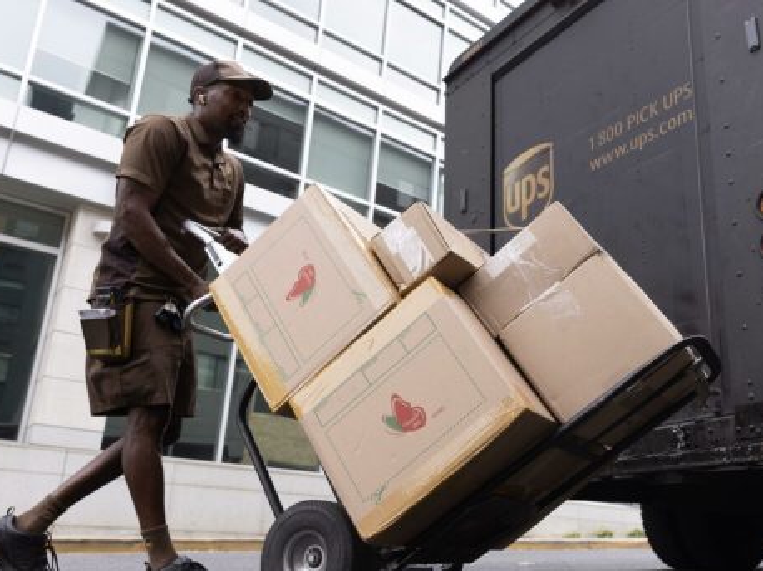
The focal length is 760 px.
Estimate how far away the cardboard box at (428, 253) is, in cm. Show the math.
Opposite edges: (396, 217), (455, 288)
True size: about 25.6 cm
Apparent size = sqrt((455 - 396)^2 + (288 - 217)^2) = 92 px
Depth = focal length * true size / apparent size = 760 * 25.6 / 92 = 211.5 cm
